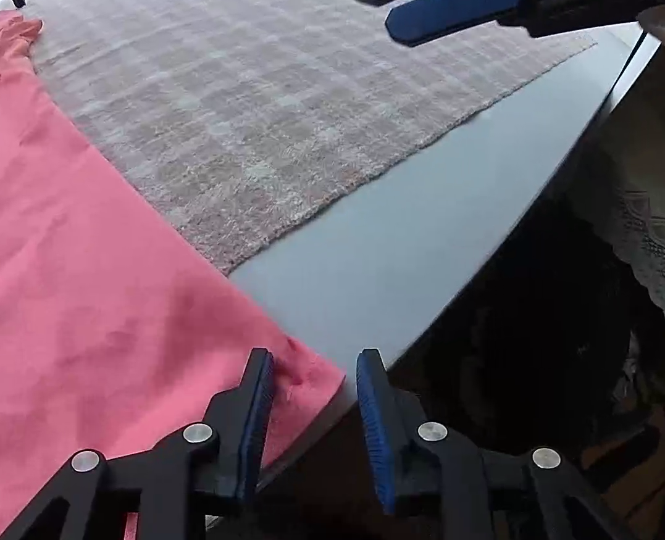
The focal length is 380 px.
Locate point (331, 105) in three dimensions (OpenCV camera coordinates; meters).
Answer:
(0.000, -0.110, 0.236)

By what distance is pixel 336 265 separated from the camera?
6.93 inches

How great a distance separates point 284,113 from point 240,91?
3.8 centimetres

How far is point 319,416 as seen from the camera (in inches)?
5.56

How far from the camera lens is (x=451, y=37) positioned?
32.3cm

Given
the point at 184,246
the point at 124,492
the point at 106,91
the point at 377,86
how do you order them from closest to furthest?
the point at 124,492, the point at 184,246, the point at 106,91, the point at 377,86

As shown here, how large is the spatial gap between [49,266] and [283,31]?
10.61 inches

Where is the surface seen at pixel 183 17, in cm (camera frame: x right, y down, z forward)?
(-13.9, -23.8, 27.9)

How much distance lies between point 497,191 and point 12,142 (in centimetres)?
32.6

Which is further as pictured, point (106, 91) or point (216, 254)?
point (106, 91)

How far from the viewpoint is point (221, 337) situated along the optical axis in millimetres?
145

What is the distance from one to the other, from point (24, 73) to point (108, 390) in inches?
10.93

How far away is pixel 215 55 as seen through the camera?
0.249 m

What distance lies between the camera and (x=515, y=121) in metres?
0.275

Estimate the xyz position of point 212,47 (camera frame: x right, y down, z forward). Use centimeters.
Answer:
(-9.6, -17.9, 25.5)

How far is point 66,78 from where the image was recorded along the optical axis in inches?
8.39

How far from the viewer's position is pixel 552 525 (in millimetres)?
51

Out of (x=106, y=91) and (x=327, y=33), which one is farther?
(x=327, y=33)

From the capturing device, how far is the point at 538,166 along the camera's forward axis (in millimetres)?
250

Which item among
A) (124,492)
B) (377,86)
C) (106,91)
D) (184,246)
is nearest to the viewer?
(124,492)

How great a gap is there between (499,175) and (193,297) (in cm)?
20.5

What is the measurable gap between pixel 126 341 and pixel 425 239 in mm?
151

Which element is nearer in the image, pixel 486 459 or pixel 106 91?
pixel 486 459
